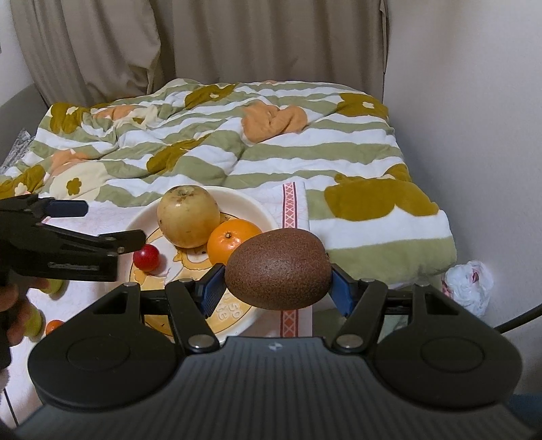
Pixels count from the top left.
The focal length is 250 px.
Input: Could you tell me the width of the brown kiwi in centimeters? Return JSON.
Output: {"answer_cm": 5.5}
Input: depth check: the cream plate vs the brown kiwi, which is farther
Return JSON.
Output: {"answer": "cream plate"}
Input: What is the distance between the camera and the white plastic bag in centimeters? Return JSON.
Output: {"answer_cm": 46.8}
